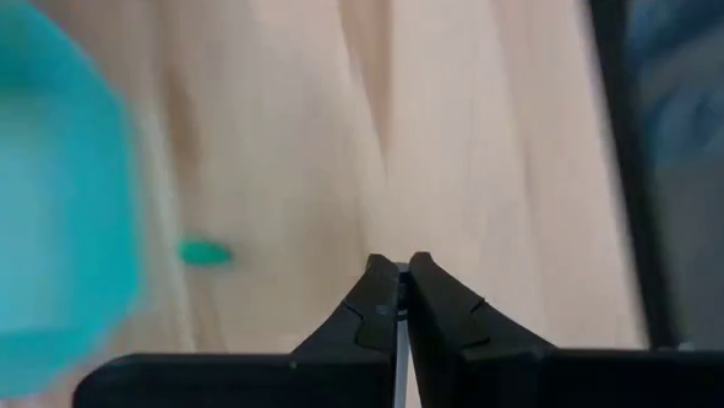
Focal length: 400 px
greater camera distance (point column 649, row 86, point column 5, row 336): Point column 649, row 86.
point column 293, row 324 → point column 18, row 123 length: 16 centimetres.
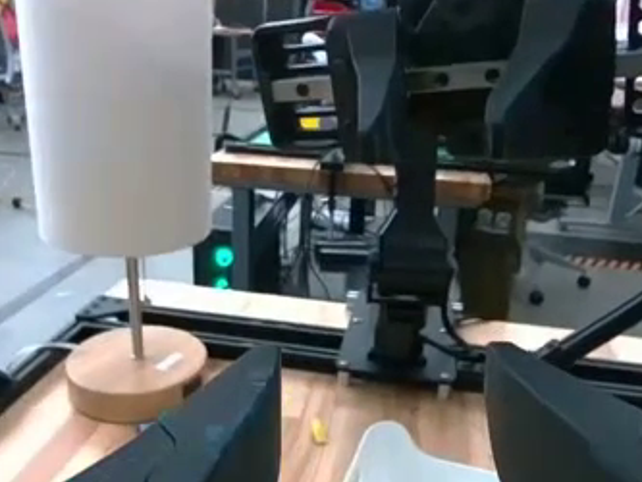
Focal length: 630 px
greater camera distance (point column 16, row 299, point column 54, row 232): Point column 16, row 299.
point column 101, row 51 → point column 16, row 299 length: 262 centimetres.
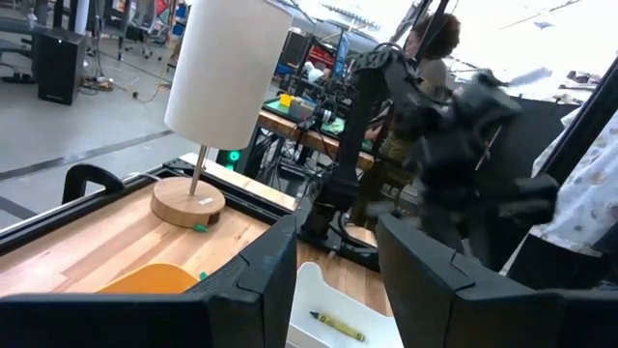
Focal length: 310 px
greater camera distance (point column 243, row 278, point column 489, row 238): Point column 489, row 238.
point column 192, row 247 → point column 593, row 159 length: 262 centimetres.
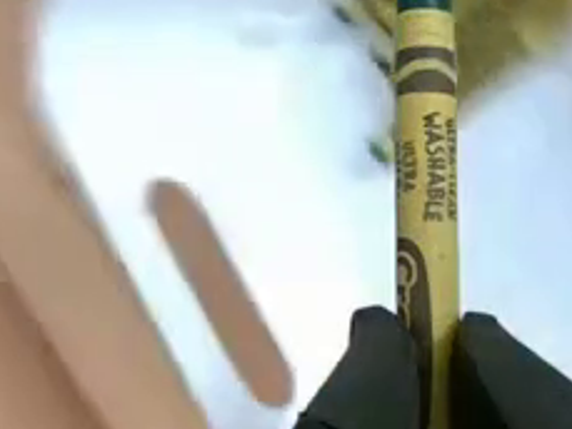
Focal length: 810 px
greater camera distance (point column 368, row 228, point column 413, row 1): Point column 368, row 228.
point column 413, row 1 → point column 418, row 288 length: 4 centimetres.
